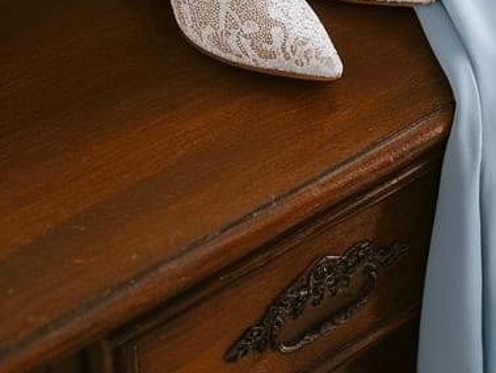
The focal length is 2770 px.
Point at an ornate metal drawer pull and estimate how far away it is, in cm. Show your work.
Position in the image: (315, 296)
Edge pixels: (226, 361), (407, 244)
Size in pixels = sqrt((407 - 226)**2 + (361 - 244)**2) = 216 px
Real size ~ 13.3 cm
Distance = focal length * real size / size in pixels = 2770 * 13.3 / 216 = 170.6 cm
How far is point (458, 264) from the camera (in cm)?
172.4
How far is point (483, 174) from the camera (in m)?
1.704
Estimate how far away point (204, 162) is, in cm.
162.9
